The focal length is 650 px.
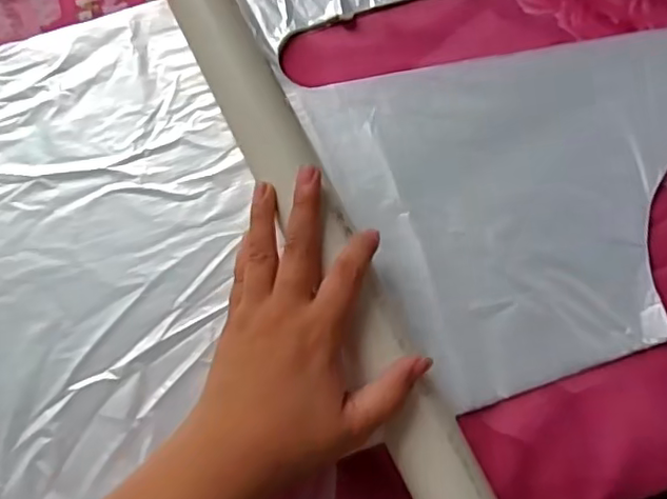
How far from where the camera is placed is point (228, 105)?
1.248 feet

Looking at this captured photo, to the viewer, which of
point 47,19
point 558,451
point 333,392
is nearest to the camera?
point 333,392

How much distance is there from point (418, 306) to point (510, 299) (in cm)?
5.5

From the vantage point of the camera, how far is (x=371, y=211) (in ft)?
1.290

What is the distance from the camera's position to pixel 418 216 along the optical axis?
0.393 metres

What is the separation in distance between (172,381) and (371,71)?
0.225m

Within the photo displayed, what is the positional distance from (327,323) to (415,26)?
8.22 inches

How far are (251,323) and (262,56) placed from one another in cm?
16.1

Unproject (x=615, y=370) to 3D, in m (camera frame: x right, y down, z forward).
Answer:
(0.163, 0.068, 0.380)

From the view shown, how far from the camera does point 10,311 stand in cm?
38.9

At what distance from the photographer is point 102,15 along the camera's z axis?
1.372 feet

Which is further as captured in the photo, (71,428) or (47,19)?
(47,19)

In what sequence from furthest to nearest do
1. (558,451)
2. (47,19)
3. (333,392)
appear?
(47,19), (558,451), (333,392)

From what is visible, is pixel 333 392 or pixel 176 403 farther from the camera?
pixel 176 403

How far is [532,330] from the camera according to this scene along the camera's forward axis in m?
0.385

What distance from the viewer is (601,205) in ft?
1.282

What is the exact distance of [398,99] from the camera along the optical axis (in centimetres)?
40.2

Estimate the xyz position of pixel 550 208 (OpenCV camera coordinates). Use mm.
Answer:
(133, -26, 393)

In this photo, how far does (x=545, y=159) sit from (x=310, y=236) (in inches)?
6.29

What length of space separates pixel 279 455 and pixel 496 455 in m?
0.133

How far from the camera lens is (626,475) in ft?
1.235

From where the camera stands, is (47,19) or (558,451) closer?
(558,451)

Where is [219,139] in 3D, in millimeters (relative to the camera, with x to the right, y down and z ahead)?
(-71, -70, 402)
